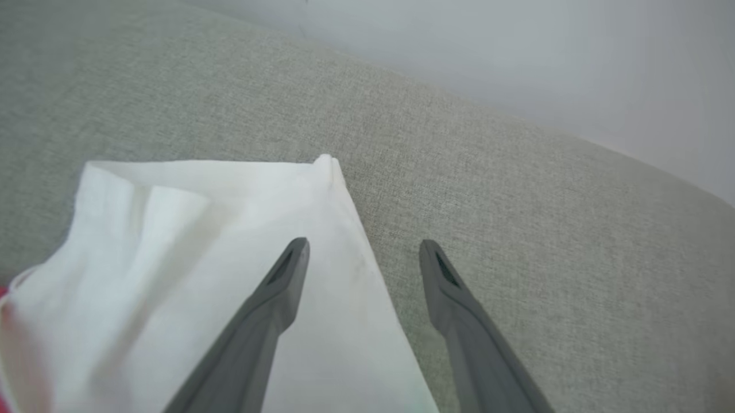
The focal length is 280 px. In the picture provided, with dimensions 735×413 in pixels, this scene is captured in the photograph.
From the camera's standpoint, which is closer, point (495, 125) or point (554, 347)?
point (554, 347)

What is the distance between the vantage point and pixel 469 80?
0.362m

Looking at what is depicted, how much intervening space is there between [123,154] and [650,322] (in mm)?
307

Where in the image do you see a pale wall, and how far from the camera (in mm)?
(517,58), 315 mm

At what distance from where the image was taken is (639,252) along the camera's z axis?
6.90 inches

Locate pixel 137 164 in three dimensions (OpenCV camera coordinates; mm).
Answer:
(-115, -21, 141)

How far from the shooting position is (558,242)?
0.544 feet

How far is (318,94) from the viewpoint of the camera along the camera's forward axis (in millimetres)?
177

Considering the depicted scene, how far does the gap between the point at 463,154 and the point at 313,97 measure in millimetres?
100

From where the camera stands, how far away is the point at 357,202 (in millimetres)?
151

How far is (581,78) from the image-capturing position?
12.24 inches

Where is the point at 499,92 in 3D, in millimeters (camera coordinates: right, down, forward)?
(172, -147, 364)

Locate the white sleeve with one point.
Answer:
(201, 258)

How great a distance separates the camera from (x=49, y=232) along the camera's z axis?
12.4 centimetres

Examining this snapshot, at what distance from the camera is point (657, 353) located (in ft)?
0.508

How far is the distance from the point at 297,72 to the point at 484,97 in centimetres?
28.6

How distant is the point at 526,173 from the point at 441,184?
0.201ft

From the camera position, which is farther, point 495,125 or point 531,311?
point 495,125

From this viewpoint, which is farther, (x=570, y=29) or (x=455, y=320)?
(x=570, y=29)
